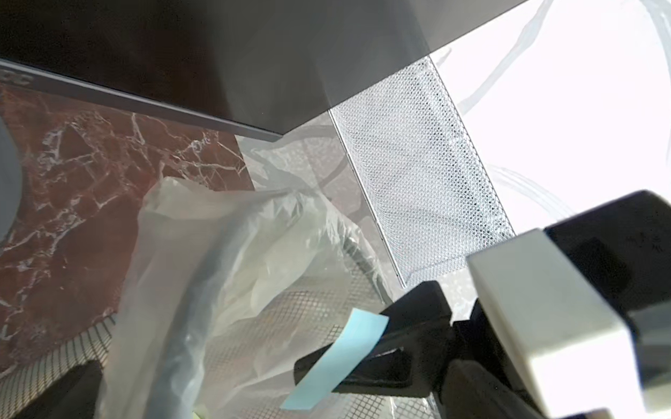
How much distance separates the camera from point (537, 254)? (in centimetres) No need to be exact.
10 centimetres
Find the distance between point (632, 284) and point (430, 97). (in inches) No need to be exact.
24 inches
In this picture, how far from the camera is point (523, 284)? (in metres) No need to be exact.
0.10 metres
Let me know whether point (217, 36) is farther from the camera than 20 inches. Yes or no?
No
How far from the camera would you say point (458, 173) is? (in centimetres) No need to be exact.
67 centimetres
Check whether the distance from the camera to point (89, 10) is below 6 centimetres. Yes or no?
No
